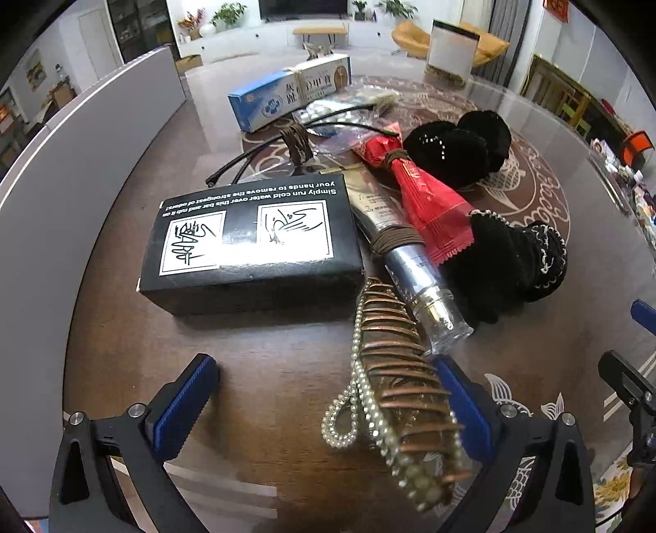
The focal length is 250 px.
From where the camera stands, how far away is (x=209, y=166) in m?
0.172

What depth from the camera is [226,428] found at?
0.098 metres

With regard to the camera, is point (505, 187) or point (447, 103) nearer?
point (505, 187)

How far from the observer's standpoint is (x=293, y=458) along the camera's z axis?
0.306ft

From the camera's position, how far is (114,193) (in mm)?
161

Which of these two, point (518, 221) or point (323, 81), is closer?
point (518, 221)

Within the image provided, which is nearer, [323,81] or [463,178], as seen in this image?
[463,178]

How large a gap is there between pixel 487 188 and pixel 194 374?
0.756 ft

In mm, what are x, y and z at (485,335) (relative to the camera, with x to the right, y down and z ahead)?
(89, 29, 115)

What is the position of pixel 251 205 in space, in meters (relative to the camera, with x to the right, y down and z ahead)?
(-0.032, -0.036, 0.110)

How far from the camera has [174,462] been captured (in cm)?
8.8

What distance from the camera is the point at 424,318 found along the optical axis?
0.099 metres

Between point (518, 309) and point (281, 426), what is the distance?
0.149 meters

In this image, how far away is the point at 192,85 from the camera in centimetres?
28.0

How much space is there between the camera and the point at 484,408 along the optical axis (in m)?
0.064

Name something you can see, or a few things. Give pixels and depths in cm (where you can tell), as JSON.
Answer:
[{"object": "red packet", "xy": [417, 192], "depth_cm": 11.3}, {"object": "silver tube", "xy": [405, 262], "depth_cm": 10.6}, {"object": "black box", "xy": [254, 242], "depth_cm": 10.2}, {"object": "grey panel", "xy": [82, 156]}]

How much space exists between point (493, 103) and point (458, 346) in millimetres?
424

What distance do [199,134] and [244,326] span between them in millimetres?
204
